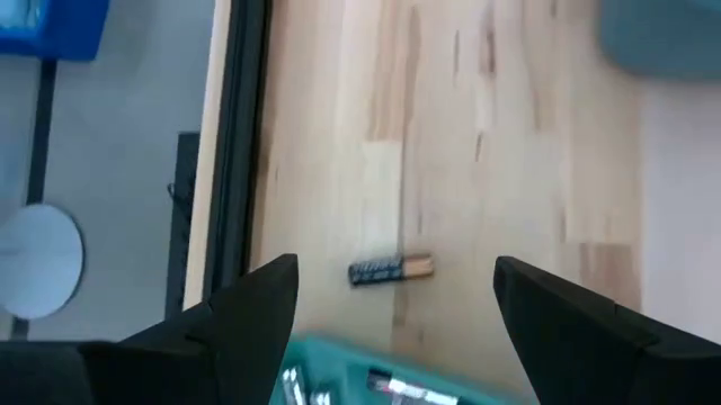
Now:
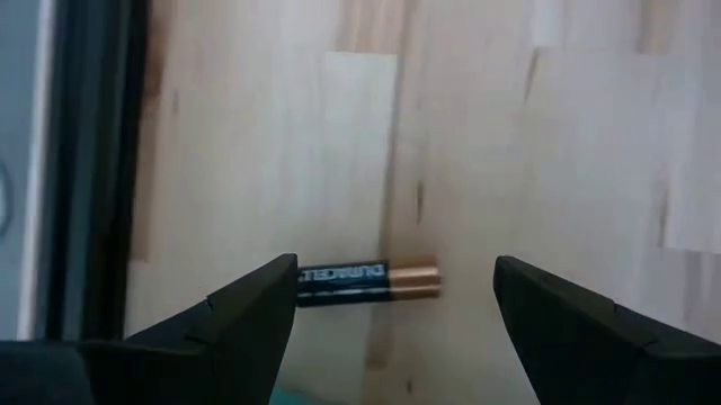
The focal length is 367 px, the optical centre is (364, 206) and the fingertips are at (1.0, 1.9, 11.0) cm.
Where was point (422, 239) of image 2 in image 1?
[422, 242]
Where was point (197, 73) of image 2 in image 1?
[288, 158]
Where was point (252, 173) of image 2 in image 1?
[321, 213]
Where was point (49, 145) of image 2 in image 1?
[214, 191]
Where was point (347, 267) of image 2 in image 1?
[379, 261]
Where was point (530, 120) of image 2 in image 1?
[479, 172]
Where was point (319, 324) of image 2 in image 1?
[363, 298]
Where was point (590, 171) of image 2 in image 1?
[517, 198]
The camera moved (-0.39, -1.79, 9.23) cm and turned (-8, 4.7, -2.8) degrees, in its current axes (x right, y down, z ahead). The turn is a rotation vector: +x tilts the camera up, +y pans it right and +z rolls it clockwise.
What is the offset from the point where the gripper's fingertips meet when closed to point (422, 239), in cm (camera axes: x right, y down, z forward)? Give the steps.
Match in image 1: (422, 242)
Lens distortion: small
With the camera's turn undone = (422, 242) rotated by (8, -4.7, 2.8) degrees = (391, 193)
Parallax in y = 193 − 239 = -46 px
Pixels from centre = 193 − 206 = -13 px
Depth = (focal length × move down − pixels from centre × move ahead) ÷ parallax = (367 × (-1.79) − (-13) × 9.23) ÷ (-46) = (-656.93 − (-119.99)) ÷ (-46) = -536.94 ÷ (-46) = 11.7 cm
Right of the camera = (x − centre x) × depth ÷ focal length = (422 − 364) × 11.7 ÷ 367 = 1.8 cm
Down from the camera = (y − centre y) × depth ÷ focal length = (239 − 206) × 11.7 ÷ 367 = 1.1 cm
From the fingertips = (right, down, depth) − fingertips = (1.8, 1.1, 11.7) − (1.0, 1.9, 11.0) = (0.8, -0.8, 0.7) cm
Between the fingers? maybe
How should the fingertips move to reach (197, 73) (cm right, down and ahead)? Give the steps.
Match in image 1: (288, 158)
Lens distortion: small
With the camera's turn undone = (288, 158) rotated by (8, -4.7, 2.8) degrees = (257, 98)
Parallax in x = 257 − 197 = 60 px
Pixels from centre = 257 − 364 = -107 px
Depth = (focal length × move right − pixels from centre × move ahead) ÷ parallax = (367 × (-0.39) − (-107) × 9.23) ÷ 60 = (-143.13 − (-987.61)) ÷ 60 = 844.48 ÷ 60 = 14.1 cm
Right of the camera = (x − centre x) × depth ÷ focal length = (197 − 364) × 14.1 ÷ 367 = -6.4 cm
Down from the camera = (y − centre y) × depth ÷ focal length = (73 − 206) × 14.1 ÷ 367 = -5.1 cm
From the fingertips = (right, down, depth) − fingertips = (-6.4, -5.1, 14.1) − (1.0, 1.9, 11.0) = (-7.4, -7.0, 3.1) cm
Between the fingers? no
